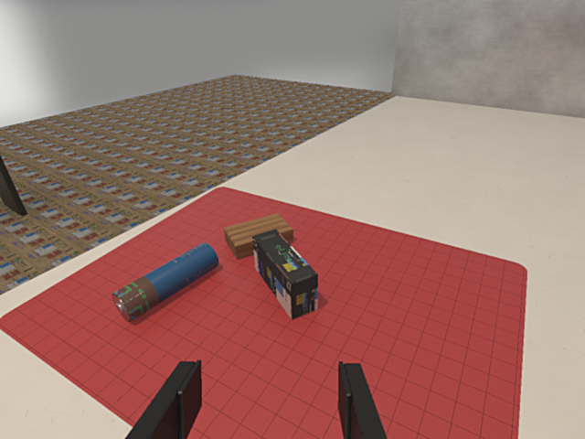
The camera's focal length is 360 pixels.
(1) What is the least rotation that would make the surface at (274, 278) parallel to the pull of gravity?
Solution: 0°
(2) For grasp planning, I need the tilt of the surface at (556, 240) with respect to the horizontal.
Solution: 0°
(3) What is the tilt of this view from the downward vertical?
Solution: 59°
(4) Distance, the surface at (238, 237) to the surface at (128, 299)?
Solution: 91 mm
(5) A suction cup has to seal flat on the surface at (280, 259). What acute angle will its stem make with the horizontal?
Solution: 89°
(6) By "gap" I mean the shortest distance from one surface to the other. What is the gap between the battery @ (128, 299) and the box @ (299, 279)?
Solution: 26 mm
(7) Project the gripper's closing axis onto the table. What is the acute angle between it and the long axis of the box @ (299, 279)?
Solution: 61°
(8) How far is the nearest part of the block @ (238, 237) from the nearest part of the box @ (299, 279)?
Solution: 17 mm
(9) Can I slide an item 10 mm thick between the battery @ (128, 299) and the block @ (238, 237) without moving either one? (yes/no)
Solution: yes
